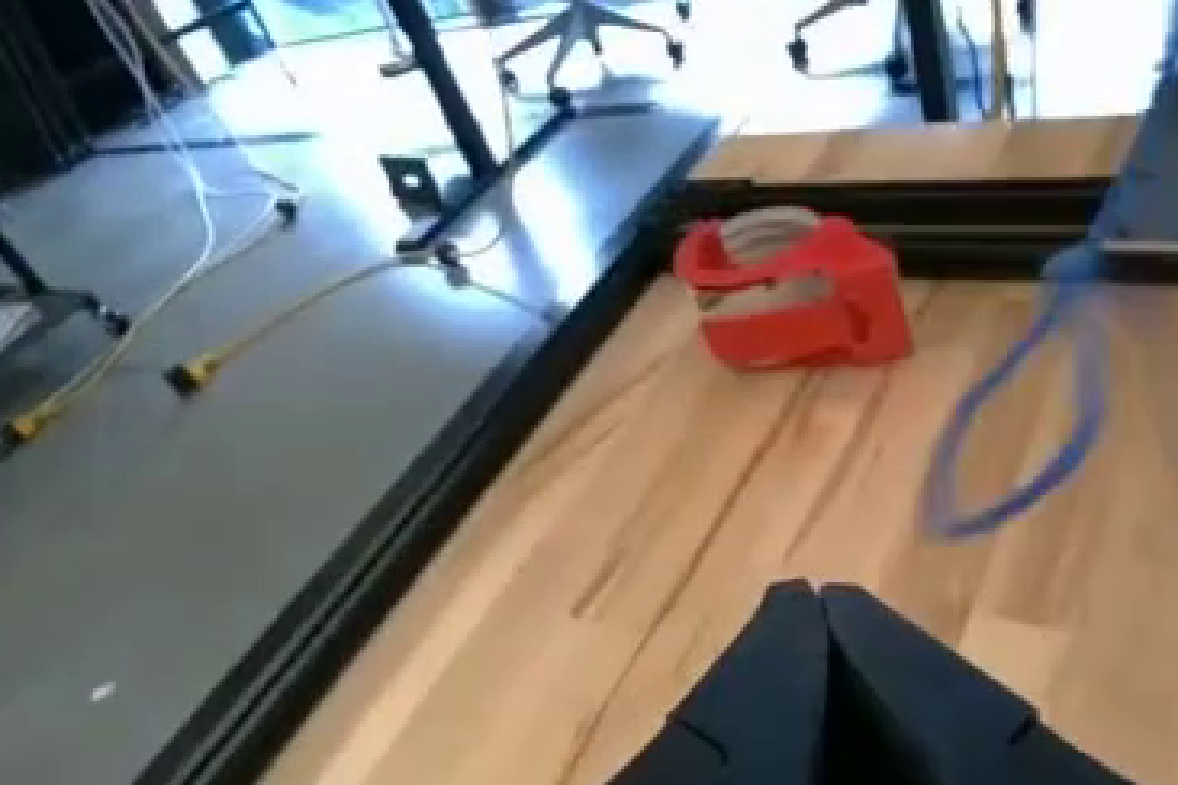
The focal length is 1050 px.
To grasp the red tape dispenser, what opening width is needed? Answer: It measures about 106 mm.
